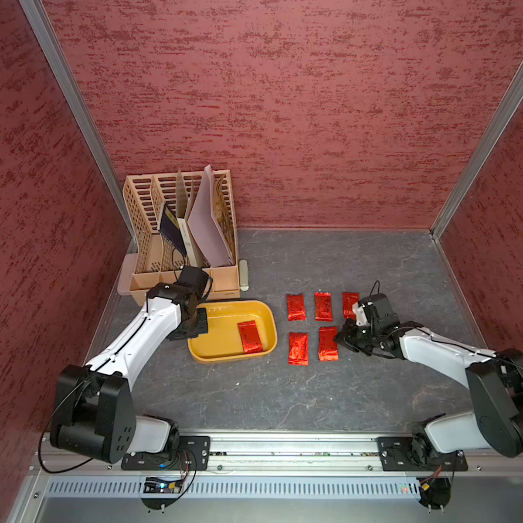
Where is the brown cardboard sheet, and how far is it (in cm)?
(181, 190), 101.3 cm
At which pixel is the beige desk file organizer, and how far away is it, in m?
(180, 222), 0.841 m
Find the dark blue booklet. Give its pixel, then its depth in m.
(168, 228), 0.999 m
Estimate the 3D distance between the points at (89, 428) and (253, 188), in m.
0.862
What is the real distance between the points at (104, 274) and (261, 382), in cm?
63.4
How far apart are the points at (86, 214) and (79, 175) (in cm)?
11.3
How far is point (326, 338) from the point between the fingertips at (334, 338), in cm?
2.5
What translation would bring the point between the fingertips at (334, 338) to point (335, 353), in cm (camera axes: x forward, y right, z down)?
-2.5, -0.2, 3.6
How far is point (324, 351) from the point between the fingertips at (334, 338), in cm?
5.0
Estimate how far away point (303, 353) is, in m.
0.909
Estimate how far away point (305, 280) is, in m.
1.087
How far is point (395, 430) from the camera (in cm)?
80.1
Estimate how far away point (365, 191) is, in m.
1.133
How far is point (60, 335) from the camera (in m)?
0.843
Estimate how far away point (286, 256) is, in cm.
115.9
